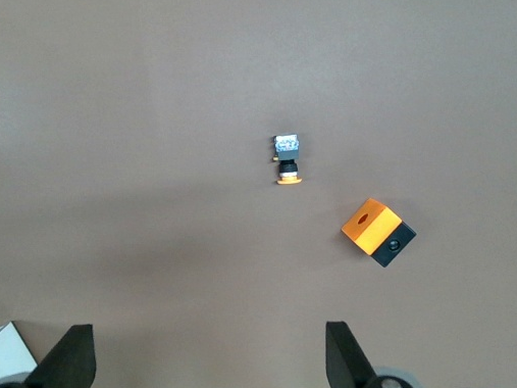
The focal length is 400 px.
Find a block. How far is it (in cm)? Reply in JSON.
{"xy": [374, 228], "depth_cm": 58.6}
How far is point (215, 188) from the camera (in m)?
0.649
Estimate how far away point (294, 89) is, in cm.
62.3
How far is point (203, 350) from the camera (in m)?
0.699
